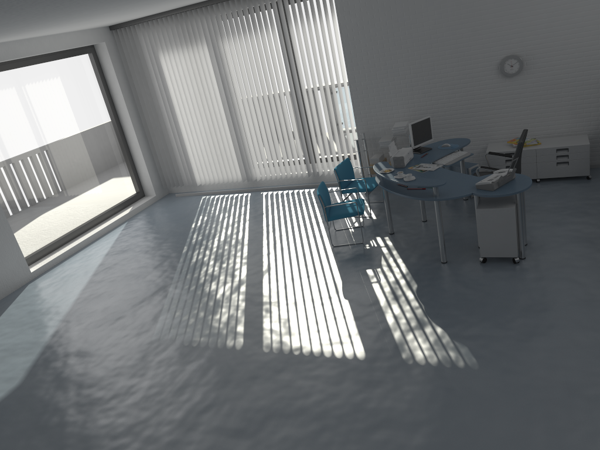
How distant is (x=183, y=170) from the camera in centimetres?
990

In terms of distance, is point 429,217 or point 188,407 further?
point 429,217

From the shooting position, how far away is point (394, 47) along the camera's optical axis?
736cm

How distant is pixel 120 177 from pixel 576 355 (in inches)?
321

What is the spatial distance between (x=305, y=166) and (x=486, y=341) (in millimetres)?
5638

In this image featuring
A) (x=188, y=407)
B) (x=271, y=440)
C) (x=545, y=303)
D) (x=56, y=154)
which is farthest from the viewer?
(x=56, y=154)

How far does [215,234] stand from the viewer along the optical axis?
7.71 m

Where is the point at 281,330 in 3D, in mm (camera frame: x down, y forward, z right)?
(1008, 4954, -176)

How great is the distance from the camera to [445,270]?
210 inches

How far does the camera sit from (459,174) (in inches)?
222

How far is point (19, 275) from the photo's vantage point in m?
7.38

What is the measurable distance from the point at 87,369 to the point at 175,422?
1459 mm

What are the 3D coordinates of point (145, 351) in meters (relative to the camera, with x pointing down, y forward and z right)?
(1.25, 5.11, -1.52)

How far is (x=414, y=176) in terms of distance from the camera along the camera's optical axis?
5.43 m

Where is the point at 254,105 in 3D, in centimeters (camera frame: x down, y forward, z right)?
(-213, 925, -82)

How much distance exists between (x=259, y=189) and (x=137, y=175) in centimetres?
254

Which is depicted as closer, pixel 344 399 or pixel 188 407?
pixel 344 399

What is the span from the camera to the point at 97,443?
159 inches

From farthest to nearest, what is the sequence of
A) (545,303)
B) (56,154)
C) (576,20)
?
1. (56,154)
2. (576,20)
3. (545,303)

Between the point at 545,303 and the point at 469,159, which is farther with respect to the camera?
the point at 469,159

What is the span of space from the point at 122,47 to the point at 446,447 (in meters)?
8.54

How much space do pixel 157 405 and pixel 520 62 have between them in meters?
5.97

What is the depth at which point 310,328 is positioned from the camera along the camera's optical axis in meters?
4.89
